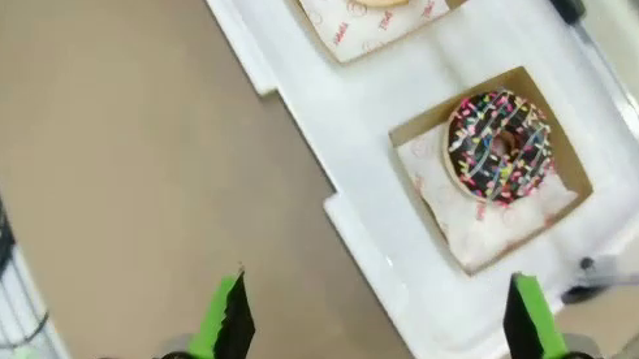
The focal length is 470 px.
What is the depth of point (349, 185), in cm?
37.3
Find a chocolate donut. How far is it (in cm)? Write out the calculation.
Location: (499, 151)
Endpoints: (493, 92), (503, 204)
Span in the image = sqrt((503 - 493)^2 + (204 - 92)^2) = 112 px
Physical span: about 9.2 cm
Depth = focal length * physical span / span in the image = 470 * 9.2 / 112 = 38.6 cm
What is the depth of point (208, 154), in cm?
37.1
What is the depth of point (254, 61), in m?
0.37
